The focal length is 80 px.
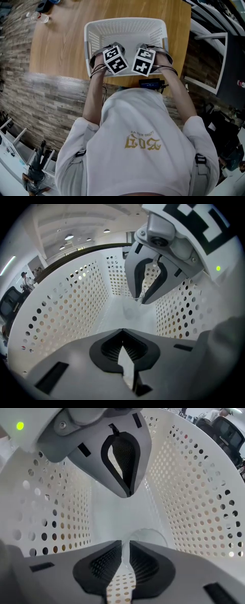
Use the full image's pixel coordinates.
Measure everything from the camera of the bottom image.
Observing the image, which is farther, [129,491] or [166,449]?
[166,449]

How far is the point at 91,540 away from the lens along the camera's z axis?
0.724 feet

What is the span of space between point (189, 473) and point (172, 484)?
0.067 metres

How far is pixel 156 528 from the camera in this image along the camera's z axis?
0.258 meters

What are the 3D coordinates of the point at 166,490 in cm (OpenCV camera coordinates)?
(14.3, -5.1, 22.8)

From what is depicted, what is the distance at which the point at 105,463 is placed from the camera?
0.091 metres

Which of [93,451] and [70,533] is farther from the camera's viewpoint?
[70,533]

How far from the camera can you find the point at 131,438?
8.4 centimetres

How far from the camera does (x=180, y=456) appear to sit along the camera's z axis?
0.469 ft

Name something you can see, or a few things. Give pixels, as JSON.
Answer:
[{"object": "clear plastic cup", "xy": [155, 536]}]

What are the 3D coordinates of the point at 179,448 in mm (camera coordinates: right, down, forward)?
(140, -141, 137)

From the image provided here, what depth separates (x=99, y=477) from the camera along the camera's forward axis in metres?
0.099

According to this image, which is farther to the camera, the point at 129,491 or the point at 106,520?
the point at 106,520

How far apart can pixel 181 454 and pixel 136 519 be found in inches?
9.27

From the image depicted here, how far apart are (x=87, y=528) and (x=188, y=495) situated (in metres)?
0.285

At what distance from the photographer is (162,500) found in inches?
10.07

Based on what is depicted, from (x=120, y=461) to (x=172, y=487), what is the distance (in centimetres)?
17.0

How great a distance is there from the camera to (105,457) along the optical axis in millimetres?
88
